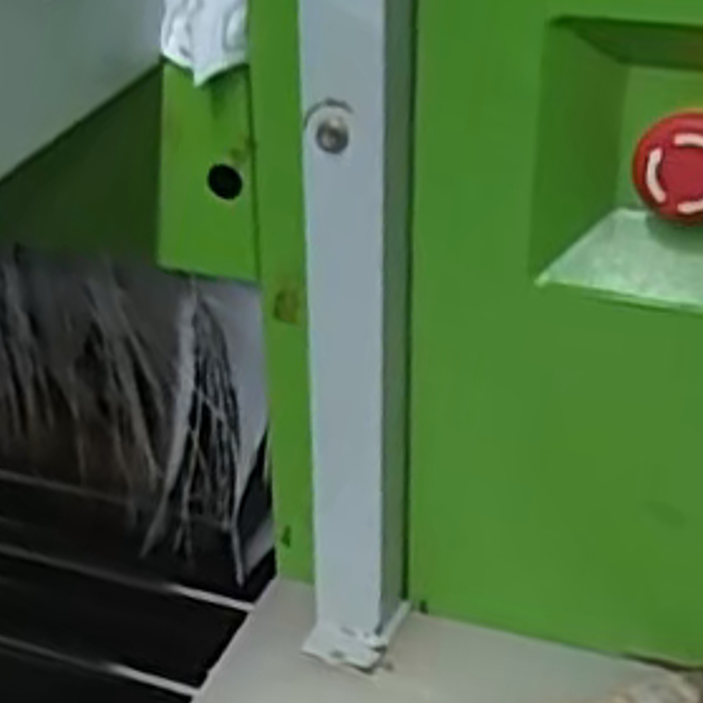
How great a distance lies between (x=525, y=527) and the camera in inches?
23.28

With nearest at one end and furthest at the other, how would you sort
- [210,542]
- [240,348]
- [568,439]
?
[568,439] < [240,348] < [210,542]

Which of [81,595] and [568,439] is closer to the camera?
[568,439]

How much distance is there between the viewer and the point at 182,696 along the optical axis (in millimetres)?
663

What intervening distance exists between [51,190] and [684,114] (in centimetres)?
26.2

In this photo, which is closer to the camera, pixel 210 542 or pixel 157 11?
pixel 157 11

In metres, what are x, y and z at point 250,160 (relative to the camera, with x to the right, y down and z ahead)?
(-0.039, -0.073, 0.547)

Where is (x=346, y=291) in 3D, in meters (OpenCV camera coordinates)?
(-0.002, -0.022, 0.536)

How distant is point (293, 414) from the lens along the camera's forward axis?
1.959 feet

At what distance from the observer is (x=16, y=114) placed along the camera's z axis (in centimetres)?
44.5

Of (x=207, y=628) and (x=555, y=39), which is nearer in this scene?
(x=555, y=39)

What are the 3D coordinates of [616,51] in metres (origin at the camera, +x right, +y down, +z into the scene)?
(0.088, -0.100, 0.496)

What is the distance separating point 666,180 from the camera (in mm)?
500

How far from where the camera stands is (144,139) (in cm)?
55.8

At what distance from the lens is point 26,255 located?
0.630 m

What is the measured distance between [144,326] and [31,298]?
58mm

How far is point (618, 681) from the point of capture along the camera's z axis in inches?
22.74

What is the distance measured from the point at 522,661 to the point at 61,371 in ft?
0.820

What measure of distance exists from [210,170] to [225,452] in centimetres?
15.6

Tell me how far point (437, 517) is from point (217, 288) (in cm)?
13.6

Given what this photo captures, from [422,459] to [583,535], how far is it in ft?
0.240

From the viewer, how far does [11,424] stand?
26.89 inches

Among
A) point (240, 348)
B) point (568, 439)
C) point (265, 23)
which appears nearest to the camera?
point (265, 23)
